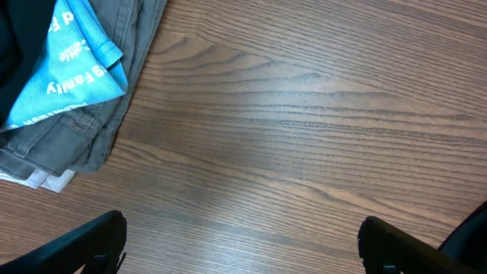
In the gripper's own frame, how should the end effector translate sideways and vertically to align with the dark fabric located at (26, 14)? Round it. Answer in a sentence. Aligning the claw with the dark fabric located at (26, 14) in the gripper's frame takes 6 inches left and 3 inches up.
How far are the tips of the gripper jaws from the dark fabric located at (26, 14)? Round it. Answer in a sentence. The gap from the gripper tips to the dark fabric located at (26, 14) is around 8 inches.
